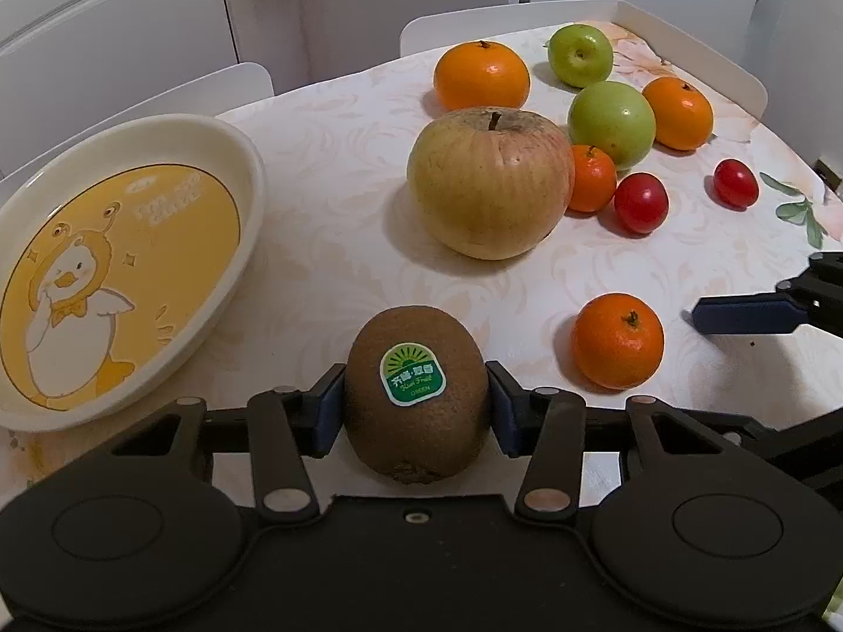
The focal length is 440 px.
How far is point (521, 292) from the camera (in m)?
0.188
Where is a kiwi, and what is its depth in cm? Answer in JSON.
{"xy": [415, 374], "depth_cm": 12.6}
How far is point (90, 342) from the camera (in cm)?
15.9
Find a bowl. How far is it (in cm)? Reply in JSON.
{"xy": [100, 276], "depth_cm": 18.3}
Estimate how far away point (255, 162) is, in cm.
19.2
